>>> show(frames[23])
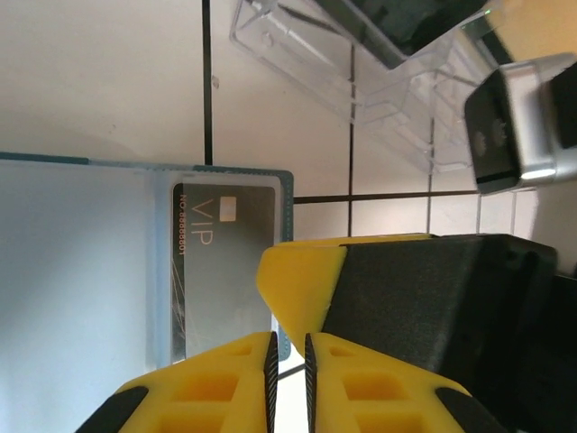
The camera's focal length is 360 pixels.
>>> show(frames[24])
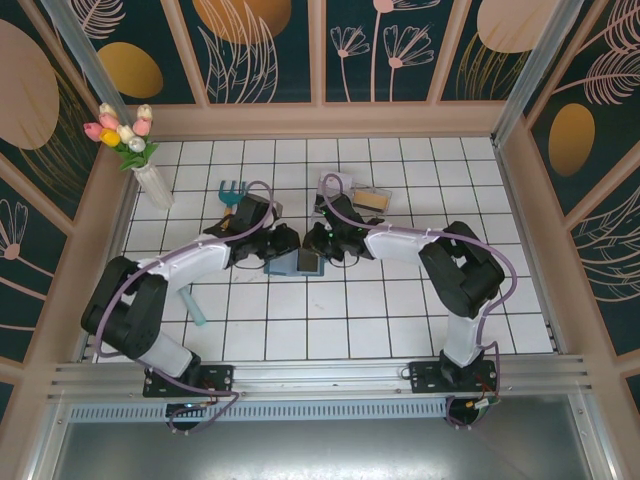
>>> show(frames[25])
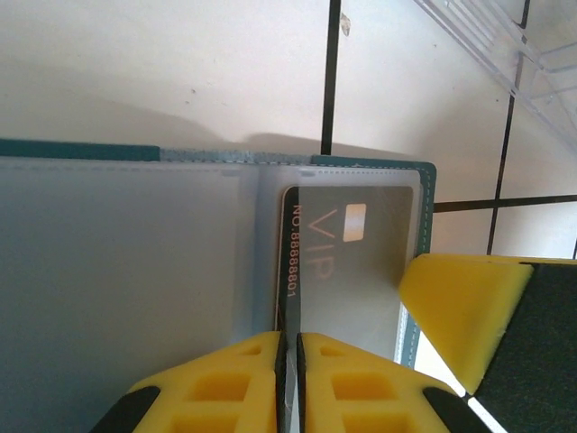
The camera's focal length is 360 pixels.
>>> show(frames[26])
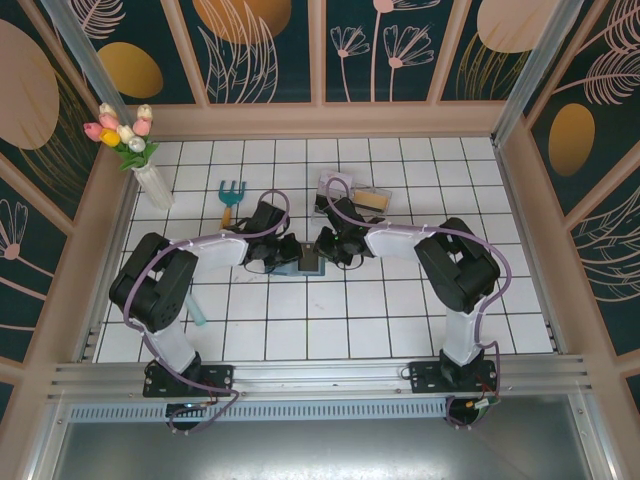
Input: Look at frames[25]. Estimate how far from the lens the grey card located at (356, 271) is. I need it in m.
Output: 0.109 meters
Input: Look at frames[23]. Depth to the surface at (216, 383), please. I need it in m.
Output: 0.071 meters
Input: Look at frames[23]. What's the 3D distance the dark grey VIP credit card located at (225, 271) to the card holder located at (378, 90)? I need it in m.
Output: 0.158 meters
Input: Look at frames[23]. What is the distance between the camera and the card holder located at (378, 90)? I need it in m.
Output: 0.235 meters
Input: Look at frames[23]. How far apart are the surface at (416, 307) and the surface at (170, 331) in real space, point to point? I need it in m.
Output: 0.099 meters
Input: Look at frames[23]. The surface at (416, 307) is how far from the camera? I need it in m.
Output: 0.096 meters
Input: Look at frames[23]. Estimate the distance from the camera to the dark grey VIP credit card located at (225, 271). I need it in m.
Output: 0.161 meters
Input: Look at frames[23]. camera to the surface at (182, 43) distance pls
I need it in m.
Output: 0.151 meters
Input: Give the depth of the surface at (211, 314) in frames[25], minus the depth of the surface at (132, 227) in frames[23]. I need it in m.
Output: -0.060 meters
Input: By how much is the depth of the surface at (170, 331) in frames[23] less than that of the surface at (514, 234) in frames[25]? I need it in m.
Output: 0.030 meters
